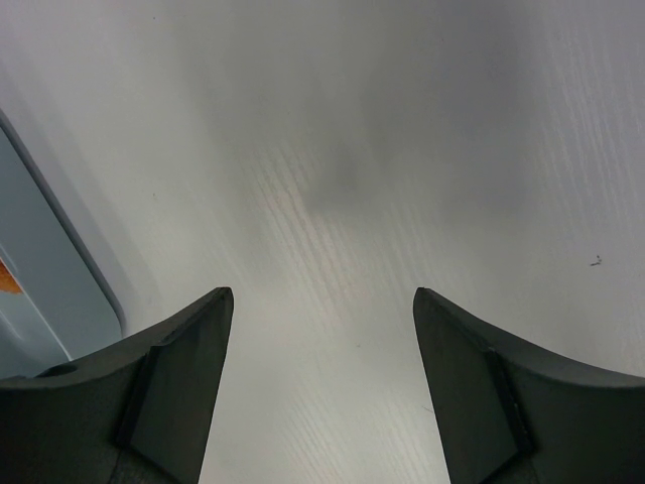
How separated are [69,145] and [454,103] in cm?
19.0

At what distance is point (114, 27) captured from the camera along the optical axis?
0.569 ft

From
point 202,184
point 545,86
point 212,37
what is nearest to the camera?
point 545,86

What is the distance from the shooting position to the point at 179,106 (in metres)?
0.181

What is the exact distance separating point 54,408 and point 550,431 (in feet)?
0.239

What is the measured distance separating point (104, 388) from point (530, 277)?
16.9 cm

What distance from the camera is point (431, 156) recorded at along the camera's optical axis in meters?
0.164

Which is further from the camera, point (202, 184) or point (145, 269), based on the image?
point (145, 269)

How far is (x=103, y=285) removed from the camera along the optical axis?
23.7 cm

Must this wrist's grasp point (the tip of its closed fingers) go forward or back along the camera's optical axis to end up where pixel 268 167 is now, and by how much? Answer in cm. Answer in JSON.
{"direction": "forward", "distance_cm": 3.4}

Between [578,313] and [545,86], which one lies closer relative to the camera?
[545,86]

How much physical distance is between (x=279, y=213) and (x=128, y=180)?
83 millimetres

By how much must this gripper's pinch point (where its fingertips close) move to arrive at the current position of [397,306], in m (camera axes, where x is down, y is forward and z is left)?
(0.010, 0.047, -0.037)

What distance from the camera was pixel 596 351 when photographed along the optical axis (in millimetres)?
181

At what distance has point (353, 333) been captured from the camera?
20.9 cm

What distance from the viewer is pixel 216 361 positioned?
5.07 inches

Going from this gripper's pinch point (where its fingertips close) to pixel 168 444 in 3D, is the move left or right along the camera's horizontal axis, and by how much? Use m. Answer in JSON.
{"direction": "left", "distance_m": 0.035}

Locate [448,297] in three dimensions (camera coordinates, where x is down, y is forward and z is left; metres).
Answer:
(0.025, 0.188, -0.058)

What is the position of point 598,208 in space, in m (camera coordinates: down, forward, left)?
(-0.015, 0.157, -0.109)

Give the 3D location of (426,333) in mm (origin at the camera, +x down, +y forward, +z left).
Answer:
(29, 134, -34)

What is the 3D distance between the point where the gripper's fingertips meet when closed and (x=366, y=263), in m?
0.048

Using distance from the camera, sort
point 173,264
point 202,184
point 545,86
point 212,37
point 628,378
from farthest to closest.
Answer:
point 173,264 > point 202,184 > point 212,37 > point 545,86 > point 628,378

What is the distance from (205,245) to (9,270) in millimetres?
93

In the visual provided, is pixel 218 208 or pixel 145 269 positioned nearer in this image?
pixel 218 208

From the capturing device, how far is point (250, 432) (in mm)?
259

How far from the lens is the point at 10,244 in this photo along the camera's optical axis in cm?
19.2

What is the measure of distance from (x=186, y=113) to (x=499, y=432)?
0.570 feet
